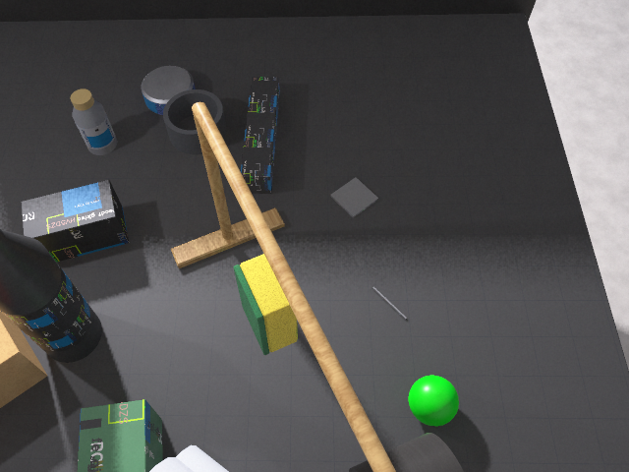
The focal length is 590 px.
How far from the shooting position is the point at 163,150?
91.8 centimetres

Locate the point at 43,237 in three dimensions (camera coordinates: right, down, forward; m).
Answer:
(-0.354, 0.002, 0.760)

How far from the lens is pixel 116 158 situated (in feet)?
2.984

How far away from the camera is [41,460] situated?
2.227ft

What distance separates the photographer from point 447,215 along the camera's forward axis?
0.860 metres

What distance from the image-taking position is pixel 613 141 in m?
2.037

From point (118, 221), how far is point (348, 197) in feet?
1.070

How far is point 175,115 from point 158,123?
3.8cm

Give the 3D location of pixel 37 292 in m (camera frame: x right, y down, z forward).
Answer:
(-0.284, 0.058, 0.596)

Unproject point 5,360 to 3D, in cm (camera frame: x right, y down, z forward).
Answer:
(-34.8, 14.0, 65.2)

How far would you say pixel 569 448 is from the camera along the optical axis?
2.283ft

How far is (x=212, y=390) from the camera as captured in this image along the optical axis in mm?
724

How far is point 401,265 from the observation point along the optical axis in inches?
32.16

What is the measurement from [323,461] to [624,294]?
1379 mm

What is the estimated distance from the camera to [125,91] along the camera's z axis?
0.983 meters
